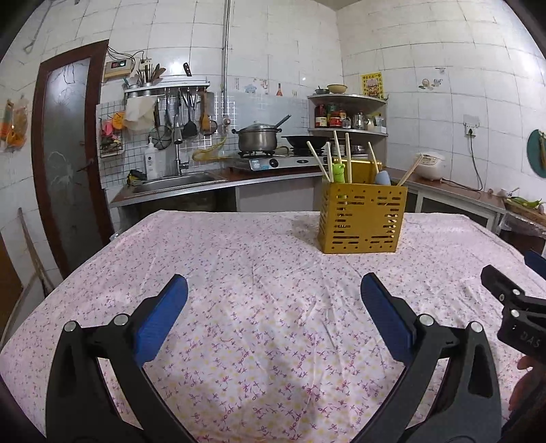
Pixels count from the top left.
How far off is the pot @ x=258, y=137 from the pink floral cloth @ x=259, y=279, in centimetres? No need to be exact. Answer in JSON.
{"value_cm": 104}
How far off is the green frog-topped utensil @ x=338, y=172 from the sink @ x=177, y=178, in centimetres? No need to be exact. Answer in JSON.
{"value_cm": 105}
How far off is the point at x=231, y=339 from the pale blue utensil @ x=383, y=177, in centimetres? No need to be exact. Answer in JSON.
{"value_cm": 33}
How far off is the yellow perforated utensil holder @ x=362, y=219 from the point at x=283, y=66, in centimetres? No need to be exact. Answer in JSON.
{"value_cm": 174}
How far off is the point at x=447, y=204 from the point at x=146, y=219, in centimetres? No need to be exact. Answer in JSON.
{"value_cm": 138}
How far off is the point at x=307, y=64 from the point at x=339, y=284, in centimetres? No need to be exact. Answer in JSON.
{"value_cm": 203}
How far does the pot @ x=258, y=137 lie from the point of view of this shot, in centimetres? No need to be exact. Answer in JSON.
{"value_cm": 117}
